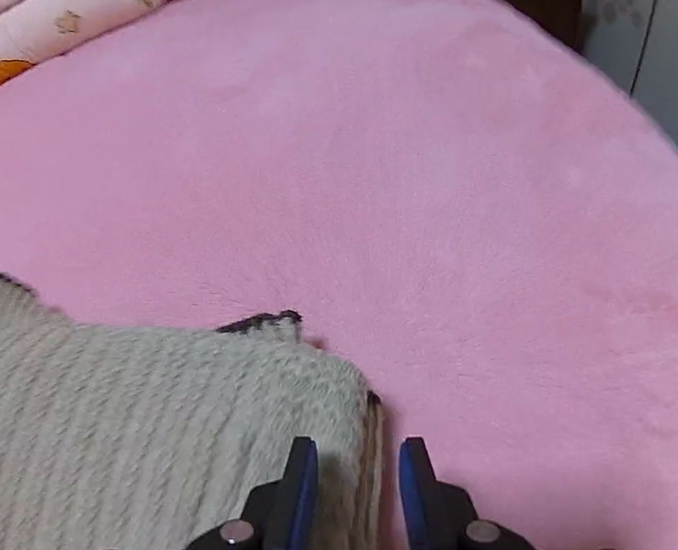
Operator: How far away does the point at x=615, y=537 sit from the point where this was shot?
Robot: Roughly 4.7 inches
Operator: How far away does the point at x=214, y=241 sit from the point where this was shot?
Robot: Roughly 10.4 inches
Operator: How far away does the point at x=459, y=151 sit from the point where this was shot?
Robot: Roughly 11.6 inches
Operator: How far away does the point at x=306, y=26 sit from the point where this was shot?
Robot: Roughly 21.1 inches
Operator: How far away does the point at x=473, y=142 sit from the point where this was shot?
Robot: Roughly 11.9 inches
